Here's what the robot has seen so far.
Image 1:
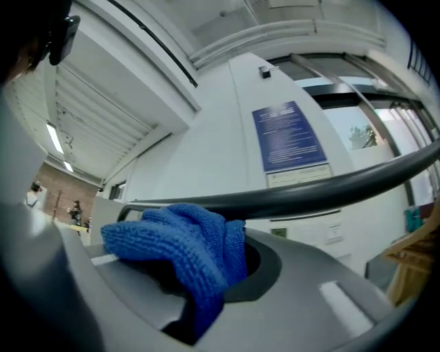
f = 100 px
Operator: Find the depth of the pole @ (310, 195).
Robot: The depth is 6.9 cm.
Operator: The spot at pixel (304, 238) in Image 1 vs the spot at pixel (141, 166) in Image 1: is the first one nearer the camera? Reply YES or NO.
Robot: YES
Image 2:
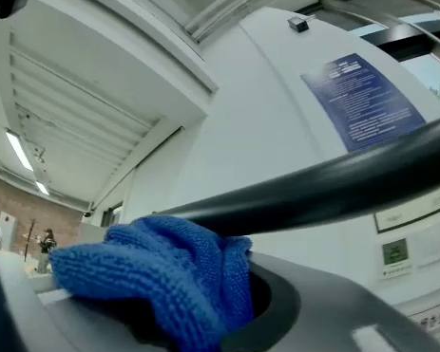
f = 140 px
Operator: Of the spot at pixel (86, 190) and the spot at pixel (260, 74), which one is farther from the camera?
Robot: The more distant is the spot at pixel (86, 190).
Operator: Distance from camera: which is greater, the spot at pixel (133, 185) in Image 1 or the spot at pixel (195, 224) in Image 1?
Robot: I think the spot at pixel (133, 185) in Image 1.
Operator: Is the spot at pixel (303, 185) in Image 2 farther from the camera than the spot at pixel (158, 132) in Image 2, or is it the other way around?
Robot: Probably the spot at pixel (158, 132) in Image 2.
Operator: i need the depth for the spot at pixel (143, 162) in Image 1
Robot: I'd say 129.2 cm.
